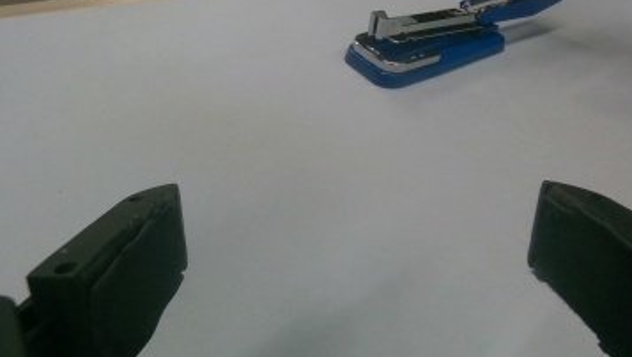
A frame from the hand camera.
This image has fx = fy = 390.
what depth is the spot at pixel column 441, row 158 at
217 millimeters
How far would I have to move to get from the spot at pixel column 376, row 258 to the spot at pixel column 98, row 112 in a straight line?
186 millimeters
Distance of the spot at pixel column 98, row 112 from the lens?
231 millimeters
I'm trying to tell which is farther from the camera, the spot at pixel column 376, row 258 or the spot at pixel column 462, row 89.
the spot at pixel column 462, row 89
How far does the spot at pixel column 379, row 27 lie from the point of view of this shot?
255 millimeters
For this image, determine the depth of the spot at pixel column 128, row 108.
235 millimeters
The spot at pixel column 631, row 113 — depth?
260 millimeters
